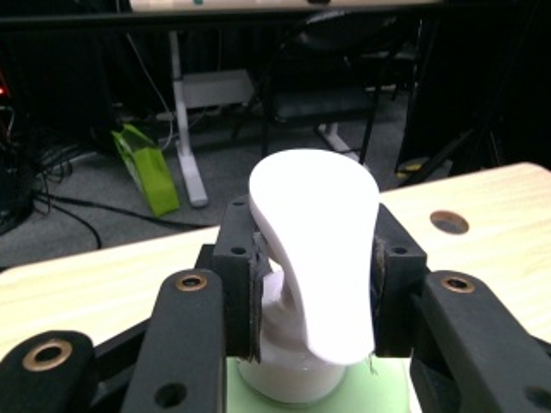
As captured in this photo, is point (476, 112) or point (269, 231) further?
point (476, 112)

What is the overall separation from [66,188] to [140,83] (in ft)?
2.055

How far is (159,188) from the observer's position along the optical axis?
1331mm

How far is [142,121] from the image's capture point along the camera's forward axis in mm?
1971

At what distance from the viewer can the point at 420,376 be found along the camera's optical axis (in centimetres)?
7.6

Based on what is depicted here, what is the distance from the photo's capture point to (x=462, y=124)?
1459 mm

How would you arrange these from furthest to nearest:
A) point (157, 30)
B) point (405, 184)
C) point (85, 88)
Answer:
1. point (405, 184)
2. point (85, 88)
3. point (157, 30)

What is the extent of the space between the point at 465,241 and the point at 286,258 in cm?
45.9

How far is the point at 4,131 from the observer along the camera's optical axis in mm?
1468

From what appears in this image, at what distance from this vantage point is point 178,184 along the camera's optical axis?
5.152 ft

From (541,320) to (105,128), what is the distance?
1420mm

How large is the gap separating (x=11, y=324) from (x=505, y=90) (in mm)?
1527

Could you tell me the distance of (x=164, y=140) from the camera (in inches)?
71.55

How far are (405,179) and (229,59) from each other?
0.992 metres

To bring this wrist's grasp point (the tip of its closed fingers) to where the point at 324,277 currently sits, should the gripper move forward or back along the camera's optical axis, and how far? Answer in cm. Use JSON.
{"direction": "back", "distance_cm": 3.5}

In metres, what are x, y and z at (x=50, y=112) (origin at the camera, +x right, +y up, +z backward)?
(-1.007, 0.421, -1.648)

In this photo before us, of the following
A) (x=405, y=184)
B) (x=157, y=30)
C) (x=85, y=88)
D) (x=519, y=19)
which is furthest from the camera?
(x=405, y=184)

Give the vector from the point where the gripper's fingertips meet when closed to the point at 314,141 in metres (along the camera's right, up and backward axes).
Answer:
(0.188, 0.336, -1.790)

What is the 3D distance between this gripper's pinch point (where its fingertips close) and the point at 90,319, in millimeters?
327

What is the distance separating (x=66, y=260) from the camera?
1.370 ft

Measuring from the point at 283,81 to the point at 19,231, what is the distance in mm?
1082

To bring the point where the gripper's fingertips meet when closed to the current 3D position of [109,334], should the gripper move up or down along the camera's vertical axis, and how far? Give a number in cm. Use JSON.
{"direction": "down", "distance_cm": 11.3}

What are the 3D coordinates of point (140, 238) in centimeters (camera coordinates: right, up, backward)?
(-48.3, -11.3, -132.6)

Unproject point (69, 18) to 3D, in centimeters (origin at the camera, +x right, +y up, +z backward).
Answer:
(-44.6, 40.8, -79.6)

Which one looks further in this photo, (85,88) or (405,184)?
(405,184)

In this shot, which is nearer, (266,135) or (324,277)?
(324,277)

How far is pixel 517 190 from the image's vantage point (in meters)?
0.566
